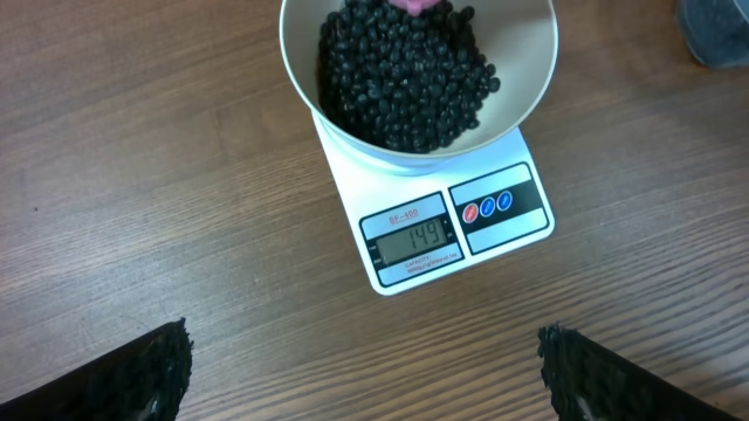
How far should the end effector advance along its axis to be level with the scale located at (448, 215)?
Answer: About 19.0 cm.
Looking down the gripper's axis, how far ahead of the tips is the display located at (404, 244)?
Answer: About 17.7 cm.
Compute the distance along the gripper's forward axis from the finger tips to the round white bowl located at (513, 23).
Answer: About 22.2 cm.
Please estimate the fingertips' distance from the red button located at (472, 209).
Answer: About 21.5 cm.
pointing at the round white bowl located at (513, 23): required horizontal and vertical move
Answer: Right: 9.6 cm, then up: 7.4 cm.
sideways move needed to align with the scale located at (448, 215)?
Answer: Right: 5.6 cm.
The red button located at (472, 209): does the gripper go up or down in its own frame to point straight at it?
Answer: Down.
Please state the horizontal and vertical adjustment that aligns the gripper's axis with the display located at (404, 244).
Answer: Right: 2.2 cm, then down: 7.7 cm.
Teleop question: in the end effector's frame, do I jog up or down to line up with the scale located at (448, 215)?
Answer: Down.
